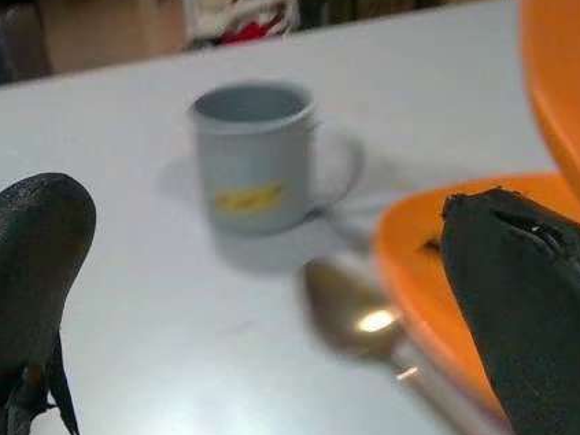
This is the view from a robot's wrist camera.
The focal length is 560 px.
> What's the grasp width for the grey mug (inches)?
about 2.9 inches
> What's your best estimate of how long the grey mug is (inches)?
about 4.2 inches
> what depth is the grey mug at
Measure in inches.
about 13.3 inches
